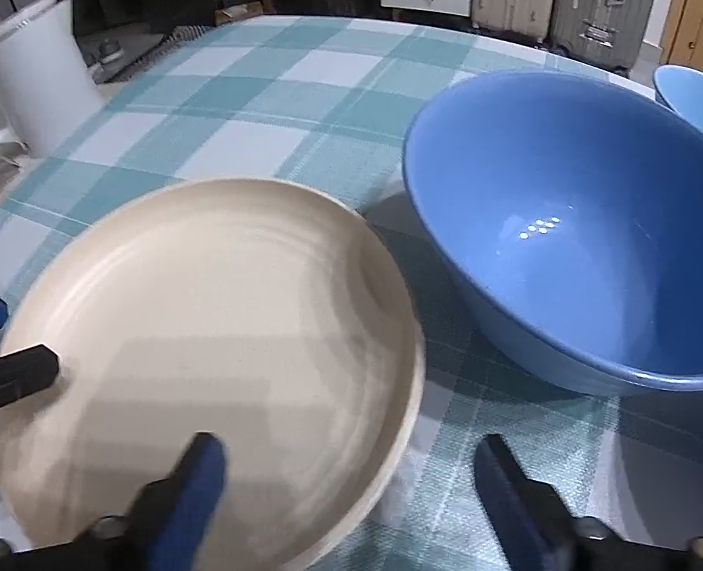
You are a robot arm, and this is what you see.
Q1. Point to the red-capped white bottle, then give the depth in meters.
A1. I'd need a view that shows the red-capped white bottle, and this one doesn't.

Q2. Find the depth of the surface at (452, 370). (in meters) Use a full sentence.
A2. The z-distance from the camera to the surface at (452, 370) is 0.205 metres.

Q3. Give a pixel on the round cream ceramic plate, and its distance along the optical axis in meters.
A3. (215, 368), 0.205 metres

